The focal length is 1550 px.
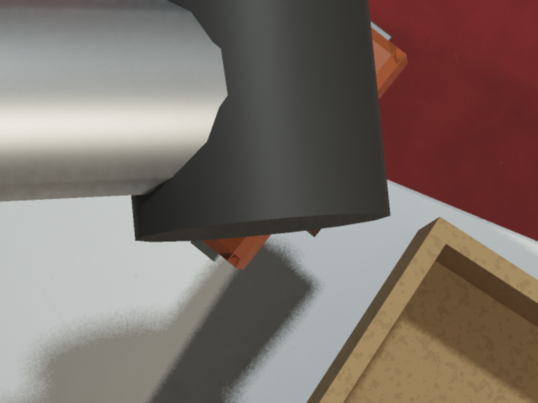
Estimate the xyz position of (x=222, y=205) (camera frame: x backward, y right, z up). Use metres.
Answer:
(-0.490, -0.015, -0.001)

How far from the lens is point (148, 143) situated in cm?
48.2

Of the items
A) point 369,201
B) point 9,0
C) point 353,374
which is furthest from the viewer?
point 353,374

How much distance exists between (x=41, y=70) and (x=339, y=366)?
42.2 centimetres

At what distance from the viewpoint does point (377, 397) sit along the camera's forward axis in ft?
3.059

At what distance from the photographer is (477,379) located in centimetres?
93.3

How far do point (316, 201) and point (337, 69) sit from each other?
45mm

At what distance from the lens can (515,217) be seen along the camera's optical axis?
174.5 cm

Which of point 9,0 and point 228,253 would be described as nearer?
point 9,0

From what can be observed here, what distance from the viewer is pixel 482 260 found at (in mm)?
822

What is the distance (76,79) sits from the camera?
46.5 centimetres

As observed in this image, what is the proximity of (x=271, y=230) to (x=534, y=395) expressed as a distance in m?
0.429

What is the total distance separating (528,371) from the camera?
3.063 feet

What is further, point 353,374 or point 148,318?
point 148,318

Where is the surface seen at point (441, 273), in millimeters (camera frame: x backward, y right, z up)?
(-938, 104, -43)

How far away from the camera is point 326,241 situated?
37.11 inches

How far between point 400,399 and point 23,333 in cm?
23.0

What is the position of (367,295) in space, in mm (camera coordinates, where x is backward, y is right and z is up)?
(-940, 60, -57)

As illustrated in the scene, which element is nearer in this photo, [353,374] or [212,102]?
[212,102]

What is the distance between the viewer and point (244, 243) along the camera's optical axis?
647 mm

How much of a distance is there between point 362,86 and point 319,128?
27 millimetres

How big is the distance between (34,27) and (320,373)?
0.507 metres

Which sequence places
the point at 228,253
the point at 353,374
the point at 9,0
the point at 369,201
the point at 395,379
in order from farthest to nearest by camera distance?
the point at 395,379 → the point at 353,374 → the point at 228,253 → the point at 369,201 → the point at 9,0
